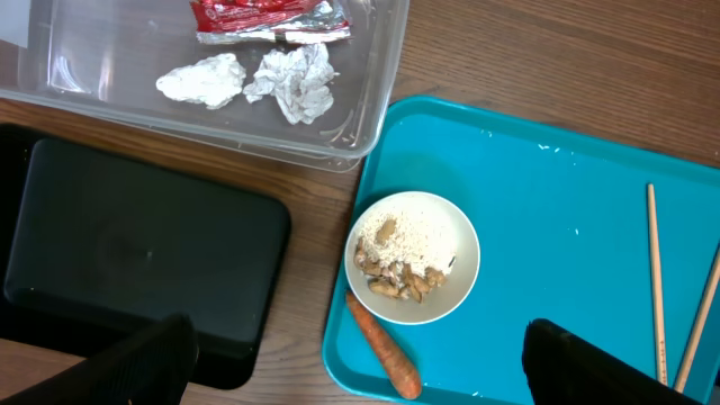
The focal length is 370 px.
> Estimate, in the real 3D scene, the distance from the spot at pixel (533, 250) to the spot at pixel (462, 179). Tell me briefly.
Just about 105 mm.
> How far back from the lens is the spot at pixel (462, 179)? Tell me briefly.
Close to 363 mm.
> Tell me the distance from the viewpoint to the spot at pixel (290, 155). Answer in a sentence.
The depth is 353 mm.
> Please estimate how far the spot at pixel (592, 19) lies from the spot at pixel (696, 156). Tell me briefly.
Estimated: 180 mm.
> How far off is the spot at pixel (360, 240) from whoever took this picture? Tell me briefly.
Around 348 mm.
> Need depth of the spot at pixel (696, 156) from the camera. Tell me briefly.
Maybe 374 mm.
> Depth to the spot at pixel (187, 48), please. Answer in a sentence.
I'd estimate 337 mm.
